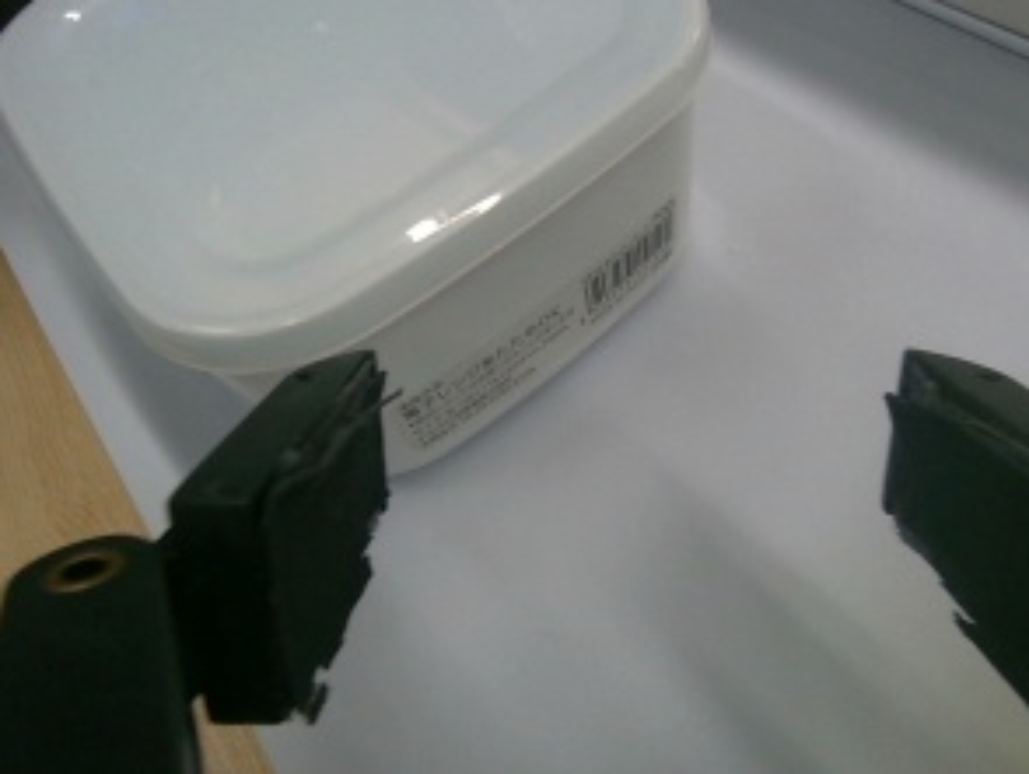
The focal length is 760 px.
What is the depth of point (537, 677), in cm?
13.9
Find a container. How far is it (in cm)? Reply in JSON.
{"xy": [358, 148], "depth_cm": 12.6}
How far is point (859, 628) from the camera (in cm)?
13.6
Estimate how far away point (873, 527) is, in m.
0.145
